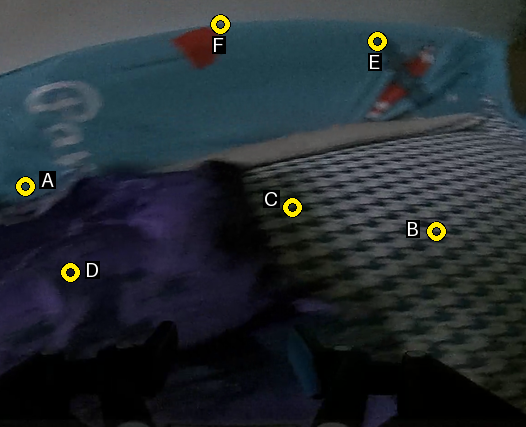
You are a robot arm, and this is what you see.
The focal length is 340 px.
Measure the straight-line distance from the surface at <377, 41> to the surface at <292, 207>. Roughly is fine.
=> 30 centimeters
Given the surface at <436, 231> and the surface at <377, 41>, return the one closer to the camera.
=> The surface at <436, 231>
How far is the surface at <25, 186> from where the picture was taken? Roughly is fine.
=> 33 centimeters
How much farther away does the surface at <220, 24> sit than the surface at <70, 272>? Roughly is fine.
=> 15 centimeters
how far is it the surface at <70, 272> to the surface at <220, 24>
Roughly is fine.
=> 33 centimeters
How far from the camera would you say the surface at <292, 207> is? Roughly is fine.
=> 32 centimeters
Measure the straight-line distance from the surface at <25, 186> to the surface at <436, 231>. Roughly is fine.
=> 44 centimeters
